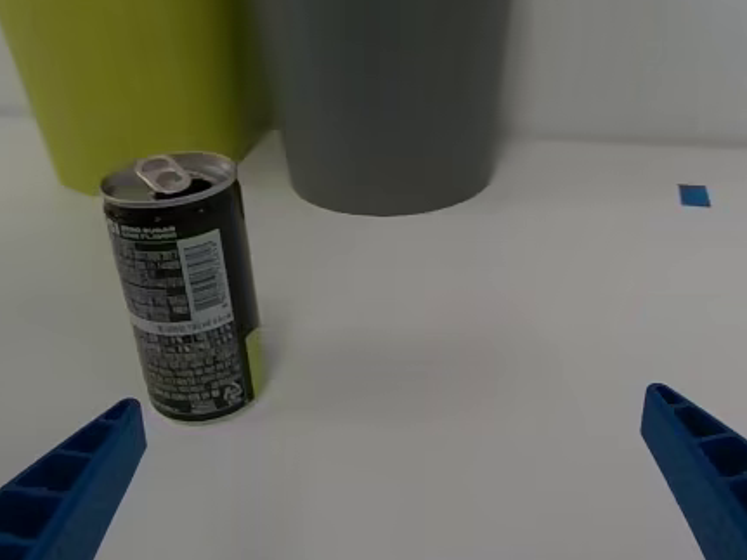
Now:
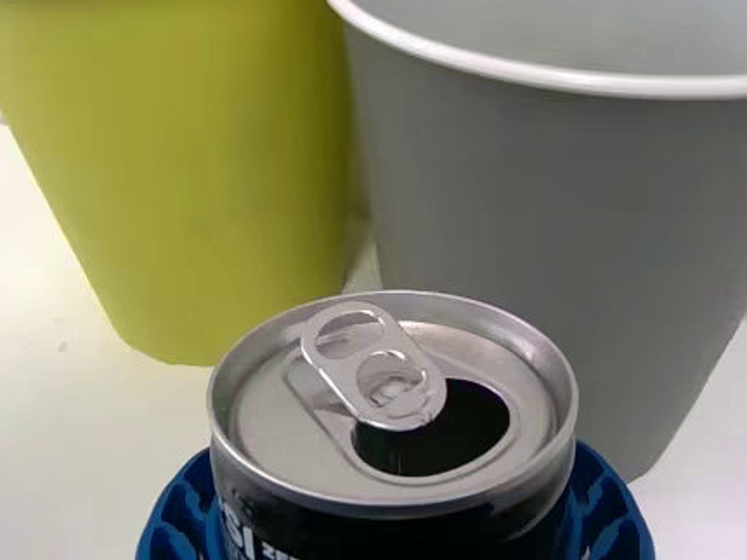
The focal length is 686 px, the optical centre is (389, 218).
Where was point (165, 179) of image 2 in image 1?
[114, 10]
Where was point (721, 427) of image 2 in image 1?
[517, 179]
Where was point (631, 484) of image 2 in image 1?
[456, 205]
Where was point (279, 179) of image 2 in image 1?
[192, 21]
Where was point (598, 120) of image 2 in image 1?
out of view
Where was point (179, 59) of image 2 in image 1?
out of view
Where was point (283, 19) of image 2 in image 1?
out of view
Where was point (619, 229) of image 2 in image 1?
out of view
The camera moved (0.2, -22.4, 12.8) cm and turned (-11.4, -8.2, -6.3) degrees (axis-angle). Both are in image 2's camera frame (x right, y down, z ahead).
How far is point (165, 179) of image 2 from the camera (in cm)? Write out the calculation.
Match in image 1: (114, 10)
Lens distortion: small
Corrected for the turn = (114, 10) rotated by (11.4, 8.2, 6.3) degrees = (237, -163)
Disparity in y = -163 - 179 = -342 px
Pixels from centre = -163 - 218 = -381 px
Depth = (focal length * move down - pixels from centre * move ahead) / disparity = (686 * (-22.4) - (-381) * 12.8) / (-342) = (-15366.4 - (-4876.8)) / (-342) = -10489.6 / (-342) = 30.7 cm
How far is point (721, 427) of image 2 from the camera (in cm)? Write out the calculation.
Match in image 1: (517, 179)
Lens distortion: small
Corrected for the turn = (517, 179) rotated by (11.4, 8.2, 6.3) degrees = (640, 56)
Disparity in y = 56 - 427 = -371 px
Pixels from centre = 56 - 218 = -162 px
Depth = (focal length * move down - pixels from centre * move ahead) / disparity = (686 * (-22.4) - (-162) * 12.8) / (-371) = (-15366.4 - (-2073.6)) / (-371) = -13292.8 / (-371) = 35.8 cm
